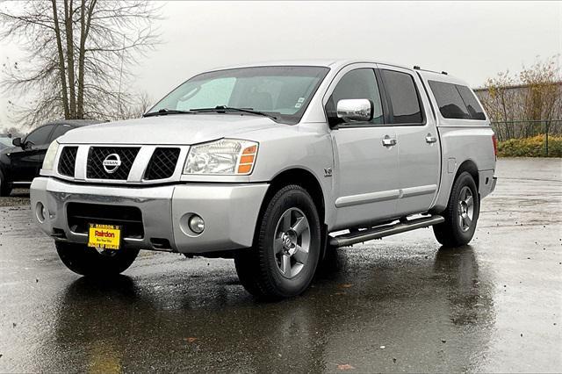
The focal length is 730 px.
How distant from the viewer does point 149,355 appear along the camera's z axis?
4.26 m

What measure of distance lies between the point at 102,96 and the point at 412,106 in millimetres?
24534

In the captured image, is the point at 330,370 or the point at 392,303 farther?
the point at 392,303

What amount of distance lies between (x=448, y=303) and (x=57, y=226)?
3.04 metres

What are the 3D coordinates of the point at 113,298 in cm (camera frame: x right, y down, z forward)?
(-131, 87, 574)

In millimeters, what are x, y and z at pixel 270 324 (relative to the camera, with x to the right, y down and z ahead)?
(-68, 923, 4930)

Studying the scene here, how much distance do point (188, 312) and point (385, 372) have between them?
183 centimetres

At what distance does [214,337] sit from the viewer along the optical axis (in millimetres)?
4609

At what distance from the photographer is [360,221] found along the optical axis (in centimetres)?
650

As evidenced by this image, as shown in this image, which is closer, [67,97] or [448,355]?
[448,355]

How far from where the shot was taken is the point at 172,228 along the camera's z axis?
16.7 feet

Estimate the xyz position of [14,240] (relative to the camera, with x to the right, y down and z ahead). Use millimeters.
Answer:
(-3307, 659, 9109)

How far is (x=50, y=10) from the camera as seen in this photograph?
29781mm

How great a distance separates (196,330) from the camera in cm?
478

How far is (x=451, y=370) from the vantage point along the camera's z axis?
3.96m

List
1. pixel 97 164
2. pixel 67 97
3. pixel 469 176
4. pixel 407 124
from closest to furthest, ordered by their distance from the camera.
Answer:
1. pixel 97 164
2. pixel 407 124
3. pixel 469 176
4. pixel 67 97

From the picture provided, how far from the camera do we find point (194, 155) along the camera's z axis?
16.9 feet

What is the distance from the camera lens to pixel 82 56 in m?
29.2

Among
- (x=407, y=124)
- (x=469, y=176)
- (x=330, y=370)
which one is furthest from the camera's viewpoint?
(x=469, y=176)

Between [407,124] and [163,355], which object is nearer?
[163,355]

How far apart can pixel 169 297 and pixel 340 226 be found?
5.13ft

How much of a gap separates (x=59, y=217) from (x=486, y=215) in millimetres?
7792

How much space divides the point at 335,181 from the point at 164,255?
8.28 feet
